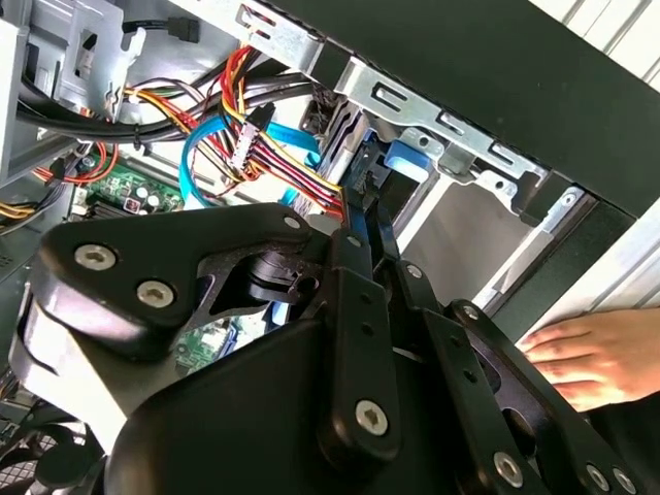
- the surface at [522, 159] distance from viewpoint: 14.4 cm.
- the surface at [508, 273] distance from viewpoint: 16.9 cm.
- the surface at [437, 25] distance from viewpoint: 11.9 cm.
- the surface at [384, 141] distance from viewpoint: 15.8 cm.
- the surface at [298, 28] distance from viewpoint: 12.2 cm.
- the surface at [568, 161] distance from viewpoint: 13.9 cm.
